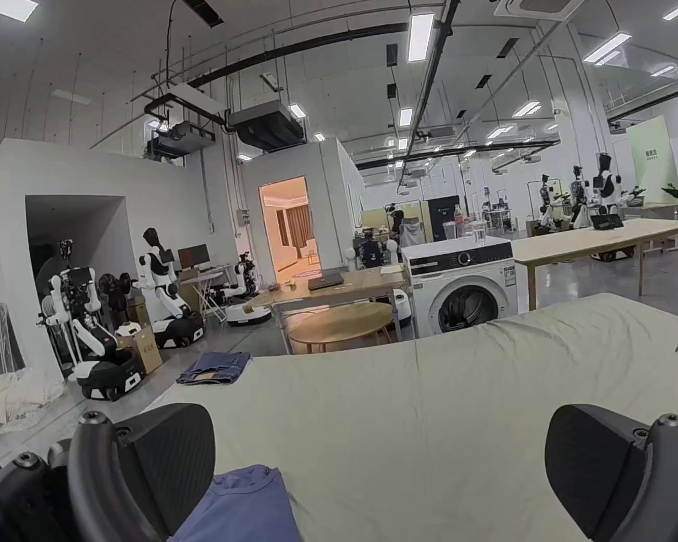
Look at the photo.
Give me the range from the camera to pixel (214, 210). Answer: 235.4 in.
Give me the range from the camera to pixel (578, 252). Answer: 50.3 in.
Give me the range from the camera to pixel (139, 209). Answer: 171.8 in.
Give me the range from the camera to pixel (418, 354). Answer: 40.1 in.
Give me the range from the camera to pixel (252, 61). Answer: 131.5 in.
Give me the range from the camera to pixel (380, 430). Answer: 25.4 in.
